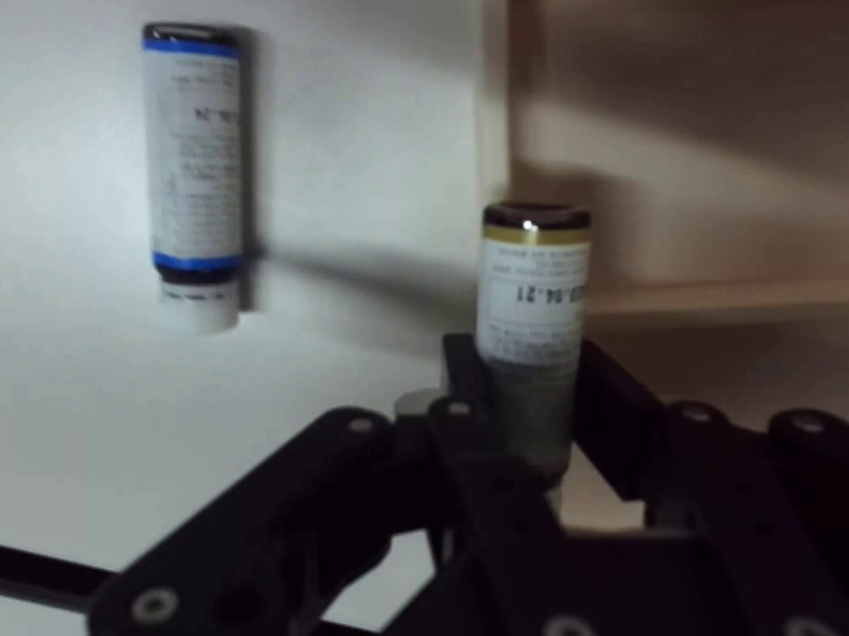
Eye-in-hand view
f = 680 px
Query: Is the breadth of the blue-banded bottle located at <192, 154> smaller than 5 centimeters? Reply YES or NO.
Result: YES.
Query: Could you tell me how long the blue-banded bottle located at <192, 154> is in the real world (cm)? Tell me briefly.
Result: The length of the blue-banded bottle located at <192, 154> is about 8.0 centimeters.
Query: How far away does the gold-banded bottle located at <535, 292> sit from the point where this was shot (cm)? Tell me briefly.
Result: The gold-banded bottle located at <535, 292> has a depth from the camera of 14.3 centimeters.
